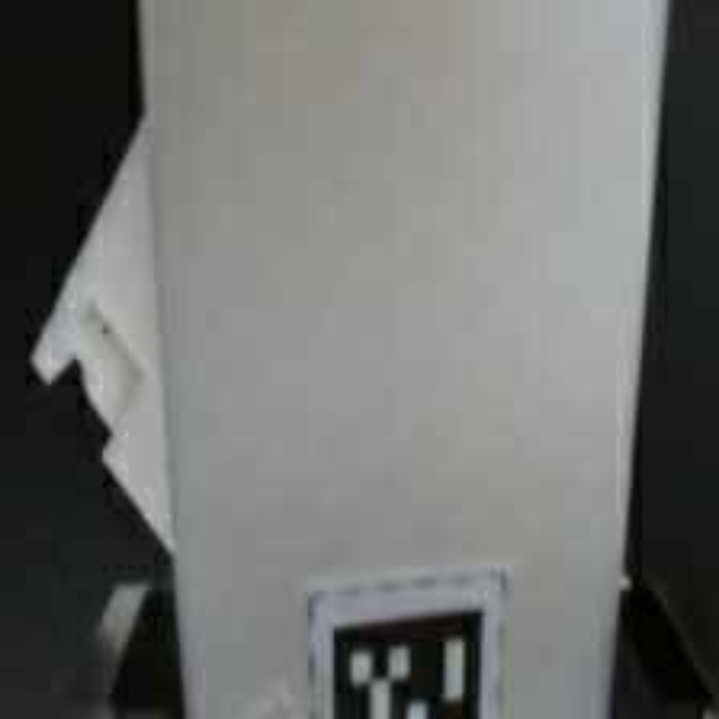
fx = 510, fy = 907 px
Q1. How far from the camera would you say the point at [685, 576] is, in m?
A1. 0.257 m

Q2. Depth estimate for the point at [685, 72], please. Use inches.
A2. 8.7 in

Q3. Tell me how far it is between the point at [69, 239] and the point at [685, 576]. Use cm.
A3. 30.6 cm

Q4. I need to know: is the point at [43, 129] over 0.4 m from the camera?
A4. no

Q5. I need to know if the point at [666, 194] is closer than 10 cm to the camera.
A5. no

